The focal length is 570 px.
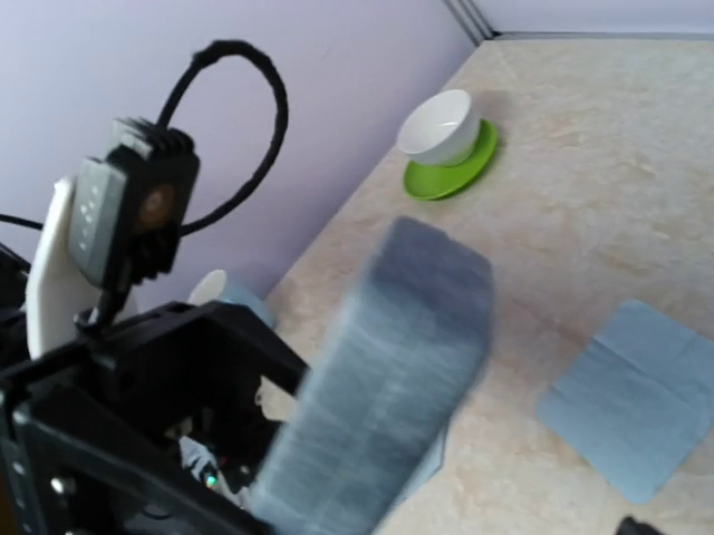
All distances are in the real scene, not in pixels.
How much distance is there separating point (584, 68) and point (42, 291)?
0.74m

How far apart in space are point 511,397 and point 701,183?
0.28 m

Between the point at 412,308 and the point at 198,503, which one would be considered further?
the point at 198,503

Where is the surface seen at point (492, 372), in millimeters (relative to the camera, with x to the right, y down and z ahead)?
(136, 101, 537)

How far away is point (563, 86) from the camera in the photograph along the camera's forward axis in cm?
72.6

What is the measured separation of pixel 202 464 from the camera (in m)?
0.75

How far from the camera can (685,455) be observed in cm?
37.2

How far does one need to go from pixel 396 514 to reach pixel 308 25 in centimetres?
71.2

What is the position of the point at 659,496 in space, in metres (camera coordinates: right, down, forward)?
(0.224, 0.167, 0.367)

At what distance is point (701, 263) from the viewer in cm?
45.2

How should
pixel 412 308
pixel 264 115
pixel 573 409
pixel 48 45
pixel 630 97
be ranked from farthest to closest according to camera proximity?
1. pixel 264 115
2. pixel 48 45
3. pixel 630 97
4. pixel 573 409
5. pixel 412 308

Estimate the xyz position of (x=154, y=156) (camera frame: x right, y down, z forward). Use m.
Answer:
(-0.059, -0.033, 0.163)

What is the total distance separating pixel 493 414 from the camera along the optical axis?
507 millimetres

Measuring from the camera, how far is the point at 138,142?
162 millimetres

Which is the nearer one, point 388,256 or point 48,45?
point 388,256

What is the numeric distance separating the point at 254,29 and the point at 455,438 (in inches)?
25.50

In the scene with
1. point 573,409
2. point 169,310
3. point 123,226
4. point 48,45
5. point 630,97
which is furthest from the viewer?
point 48,45

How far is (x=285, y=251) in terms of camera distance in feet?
3.11

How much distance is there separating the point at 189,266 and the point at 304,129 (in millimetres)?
286

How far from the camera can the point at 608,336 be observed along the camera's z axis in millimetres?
475

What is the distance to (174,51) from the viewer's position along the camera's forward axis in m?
0.77

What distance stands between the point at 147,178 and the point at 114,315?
63 mm

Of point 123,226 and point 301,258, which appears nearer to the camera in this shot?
point 123,226
